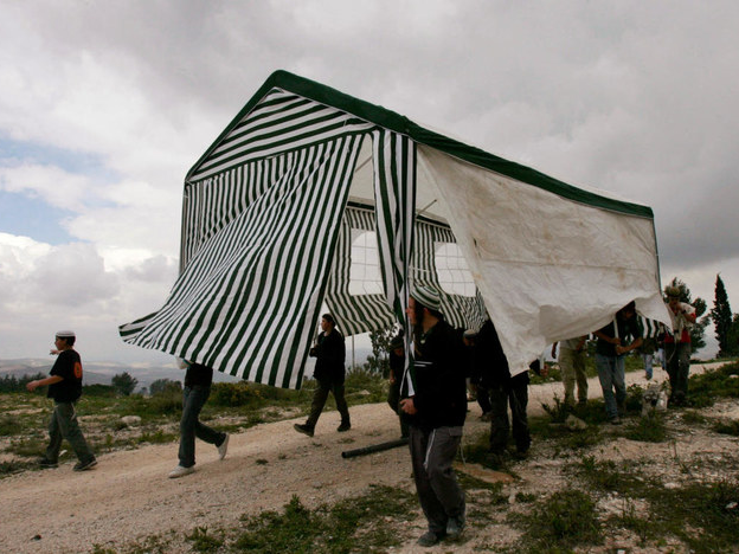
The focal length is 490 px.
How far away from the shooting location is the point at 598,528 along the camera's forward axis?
370 cm

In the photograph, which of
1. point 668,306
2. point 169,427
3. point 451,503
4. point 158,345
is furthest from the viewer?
point 169,427

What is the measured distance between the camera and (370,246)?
9.31 m

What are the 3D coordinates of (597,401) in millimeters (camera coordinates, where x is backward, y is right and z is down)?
(-8658, 3979, 2179)

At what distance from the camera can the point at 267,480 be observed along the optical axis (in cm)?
563

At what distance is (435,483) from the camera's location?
11.8ft

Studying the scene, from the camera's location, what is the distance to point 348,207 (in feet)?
29.8

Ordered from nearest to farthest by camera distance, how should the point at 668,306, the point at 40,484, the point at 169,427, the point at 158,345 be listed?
the point at 158,345
the point at 40,484
the point at 668,306
the point at 169,427

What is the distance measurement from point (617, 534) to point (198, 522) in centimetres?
347

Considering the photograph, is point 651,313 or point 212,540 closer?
point 212,540

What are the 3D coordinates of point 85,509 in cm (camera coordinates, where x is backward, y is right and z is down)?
(-502, -293, 240)

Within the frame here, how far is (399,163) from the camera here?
181 inches

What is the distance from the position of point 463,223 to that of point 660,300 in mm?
3886

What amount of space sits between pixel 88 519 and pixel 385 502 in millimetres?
2897

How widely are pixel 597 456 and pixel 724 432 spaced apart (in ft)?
6.54

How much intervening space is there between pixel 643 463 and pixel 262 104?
228 inches

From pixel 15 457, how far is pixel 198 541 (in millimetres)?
5417

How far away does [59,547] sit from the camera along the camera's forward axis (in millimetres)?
4103

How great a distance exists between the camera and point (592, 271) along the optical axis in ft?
20.2

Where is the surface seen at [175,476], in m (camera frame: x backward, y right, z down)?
(-5.92, -2.35, 2.42)

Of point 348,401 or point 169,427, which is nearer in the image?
point 169,427

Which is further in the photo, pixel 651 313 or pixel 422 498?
pixel 651 313

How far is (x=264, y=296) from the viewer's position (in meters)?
4.63
